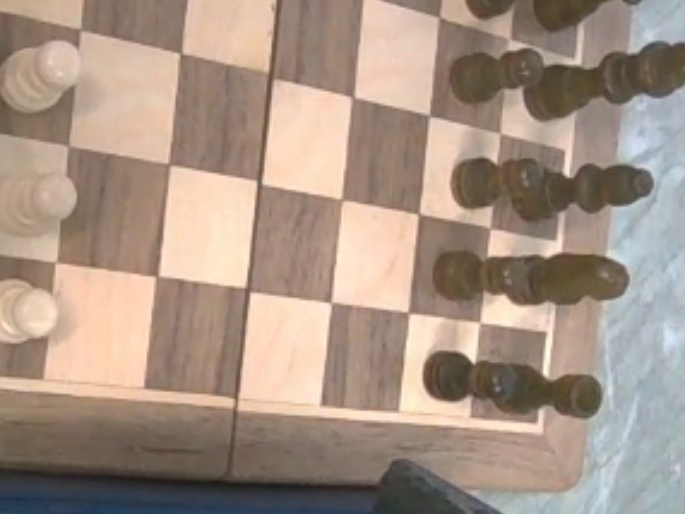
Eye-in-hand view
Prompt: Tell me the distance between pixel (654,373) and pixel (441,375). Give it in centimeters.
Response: Around 14.0 centimeters.

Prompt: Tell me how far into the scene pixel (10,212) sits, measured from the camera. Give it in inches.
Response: Around 9.7 inches.

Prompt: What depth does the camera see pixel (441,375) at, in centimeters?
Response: Around 33.4 centimeters.

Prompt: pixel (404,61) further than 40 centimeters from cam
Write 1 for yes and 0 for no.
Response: 0

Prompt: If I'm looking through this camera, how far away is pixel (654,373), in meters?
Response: Around 0.441 meters.

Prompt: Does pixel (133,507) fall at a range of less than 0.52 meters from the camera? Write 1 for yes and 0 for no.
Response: 1

